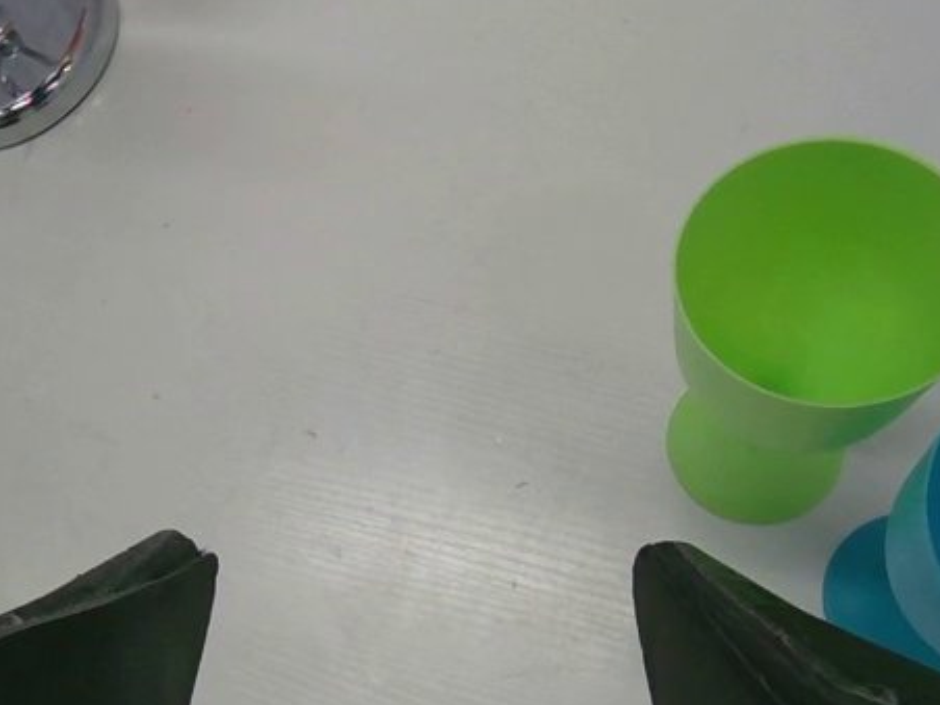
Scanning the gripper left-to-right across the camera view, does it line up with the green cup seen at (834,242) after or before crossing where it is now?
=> after
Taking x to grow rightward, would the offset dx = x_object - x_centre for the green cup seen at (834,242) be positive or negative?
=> positive
